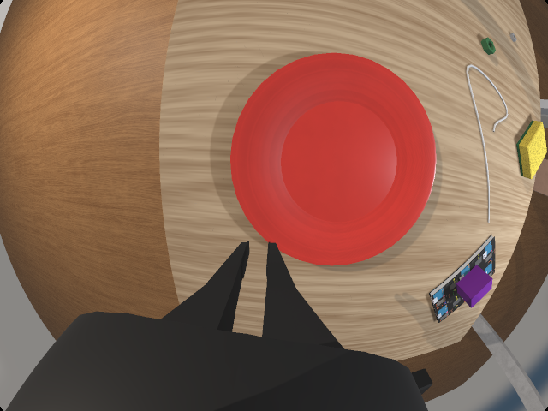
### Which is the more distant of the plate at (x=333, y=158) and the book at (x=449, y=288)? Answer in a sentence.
The book is the farther one.

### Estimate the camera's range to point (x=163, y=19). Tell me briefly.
Roughly 0.630 m.

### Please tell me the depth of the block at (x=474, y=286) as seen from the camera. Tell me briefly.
Depth: 0.233 m.

